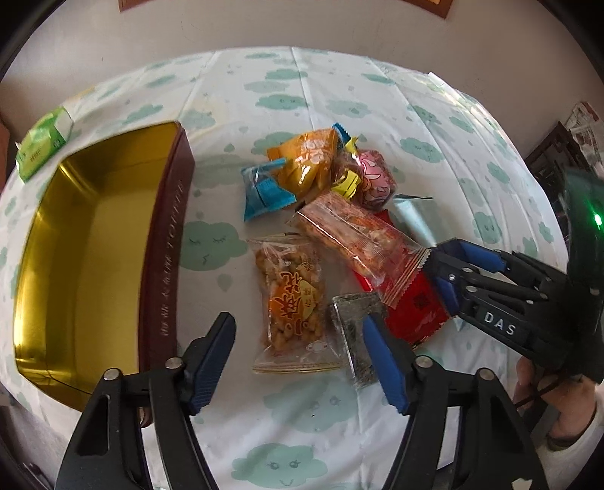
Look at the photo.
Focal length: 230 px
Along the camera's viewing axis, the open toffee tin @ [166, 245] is 14.0 cm out.
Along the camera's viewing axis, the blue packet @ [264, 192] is 16.9 cm out.
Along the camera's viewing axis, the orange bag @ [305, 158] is 17.4 cm out.
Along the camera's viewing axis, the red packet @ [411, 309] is 15.5 cm out.
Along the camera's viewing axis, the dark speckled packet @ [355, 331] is 13.4 cm out.
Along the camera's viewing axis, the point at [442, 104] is 33.1 cm out.
